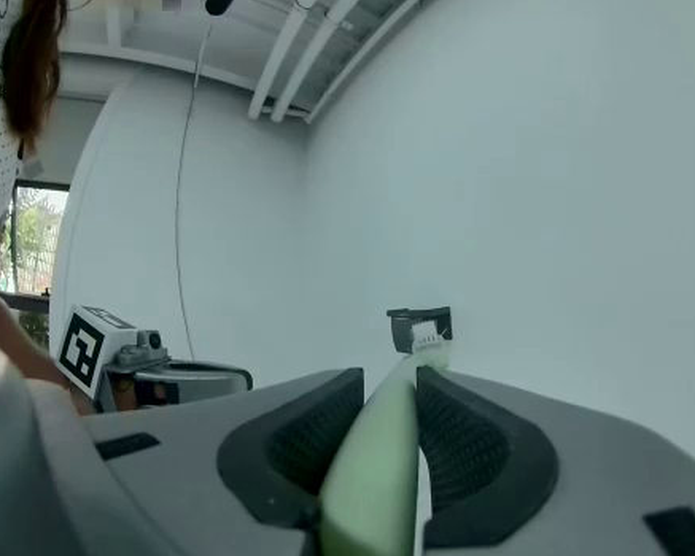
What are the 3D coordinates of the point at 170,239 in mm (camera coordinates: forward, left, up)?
(1263, 1028, 200)

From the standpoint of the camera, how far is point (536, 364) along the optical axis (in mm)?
439

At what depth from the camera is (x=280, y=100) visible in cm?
138.0

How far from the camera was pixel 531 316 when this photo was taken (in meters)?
0.456

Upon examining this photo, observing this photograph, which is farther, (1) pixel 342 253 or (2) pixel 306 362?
(2) pixel 306 362

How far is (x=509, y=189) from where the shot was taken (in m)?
0.496

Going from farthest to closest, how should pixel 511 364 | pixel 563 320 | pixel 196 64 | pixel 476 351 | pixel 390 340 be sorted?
pixel 196 64 → pixel 390 340 → pixel 476 351 → pixel 511 364 → pixel 563 320

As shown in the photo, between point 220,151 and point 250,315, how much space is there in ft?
3.561

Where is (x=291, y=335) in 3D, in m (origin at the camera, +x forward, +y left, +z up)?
(1.543, 0.358, -0.371)

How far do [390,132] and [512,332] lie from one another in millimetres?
899

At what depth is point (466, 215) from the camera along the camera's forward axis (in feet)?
2.004

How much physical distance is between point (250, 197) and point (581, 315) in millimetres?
1725

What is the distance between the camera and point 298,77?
46.75 inches

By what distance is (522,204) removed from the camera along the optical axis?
46.9 cm

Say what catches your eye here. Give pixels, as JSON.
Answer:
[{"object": "handle", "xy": [372, 498]}]

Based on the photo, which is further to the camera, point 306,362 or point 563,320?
point 306,362

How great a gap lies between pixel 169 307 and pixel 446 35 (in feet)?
6.129

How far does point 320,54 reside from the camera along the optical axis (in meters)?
1.297
